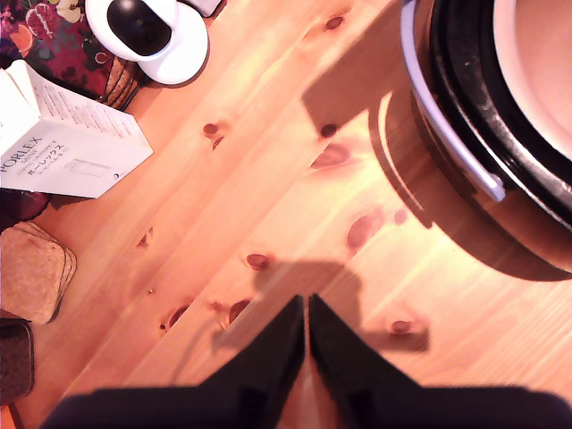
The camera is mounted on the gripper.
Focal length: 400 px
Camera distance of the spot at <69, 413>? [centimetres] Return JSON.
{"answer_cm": 5.5}
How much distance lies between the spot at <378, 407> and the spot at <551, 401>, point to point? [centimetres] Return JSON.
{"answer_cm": 2.3}
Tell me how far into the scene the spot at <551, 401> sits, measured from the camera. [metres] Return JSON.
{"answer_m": 0.054}
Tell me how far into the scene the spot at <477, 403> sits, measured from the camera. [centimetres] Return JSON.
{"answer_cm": 5.4}
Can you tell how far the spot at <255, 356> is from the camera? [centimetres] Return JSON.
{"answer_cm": 9.1}
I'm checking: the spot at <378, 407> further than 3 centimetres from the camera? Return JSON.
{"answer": true}
